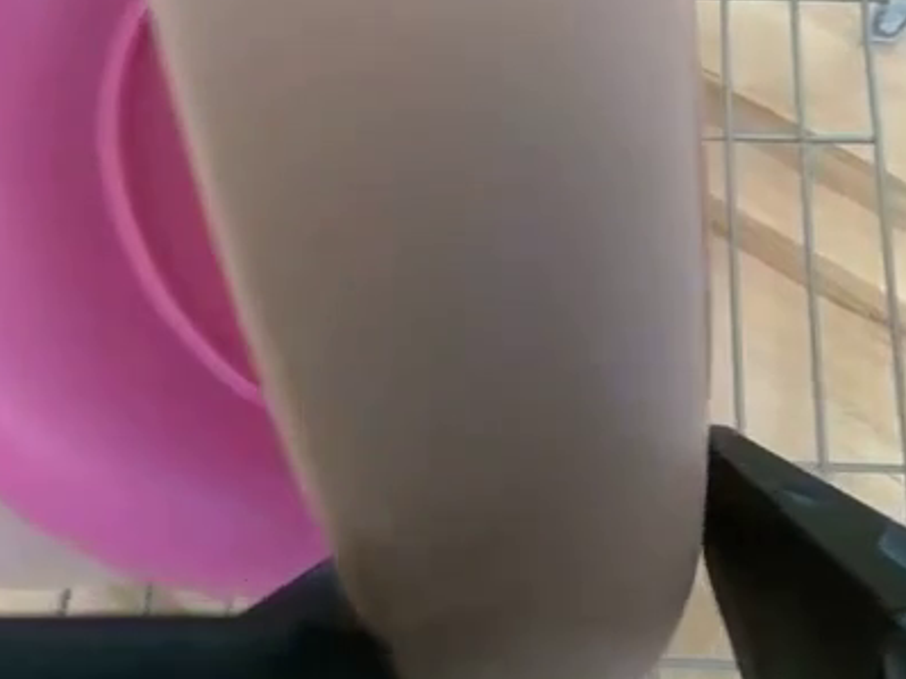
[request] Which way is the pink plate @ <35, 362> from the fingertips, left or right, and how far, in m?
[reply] It comes to 0.093 m left.
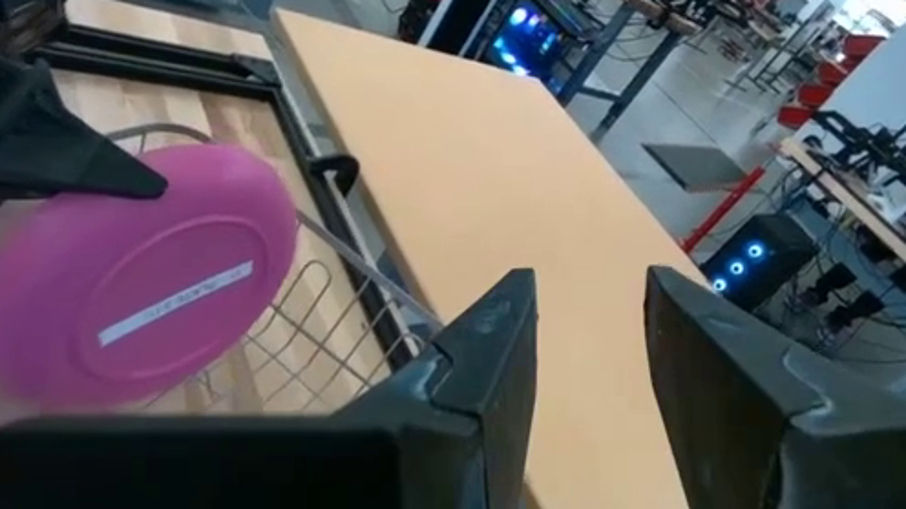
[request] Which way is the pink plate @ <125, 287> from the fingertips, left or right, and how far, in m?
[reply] It comes to 0.239 m left.
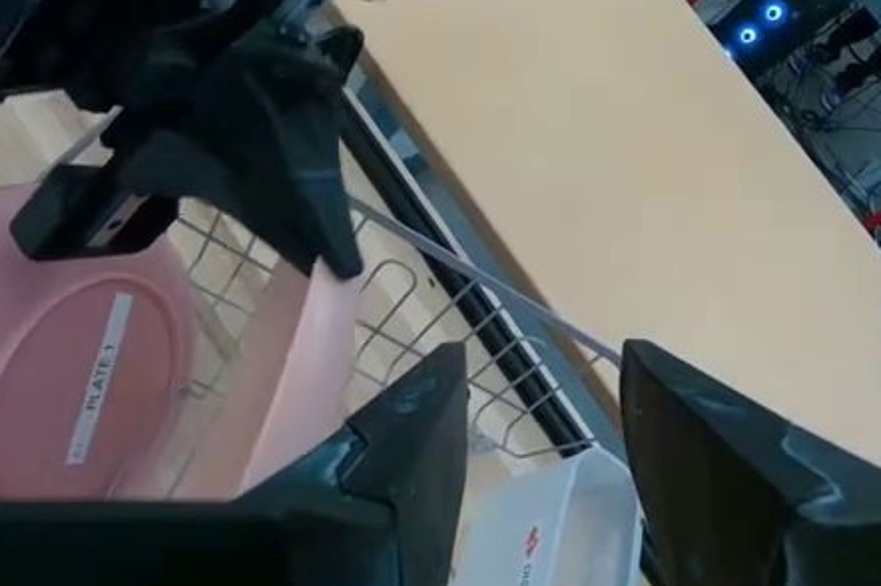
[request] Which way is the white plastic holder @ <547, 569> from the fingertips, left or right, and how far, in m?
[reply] It comes to 0.025 m right.
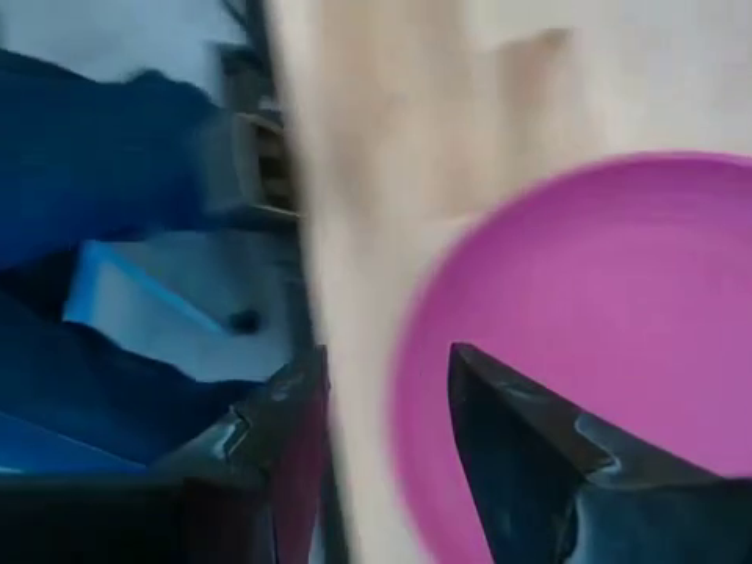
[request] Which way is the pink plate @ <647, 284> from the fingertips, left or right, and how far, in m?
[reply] It comes to 0.114 m right.
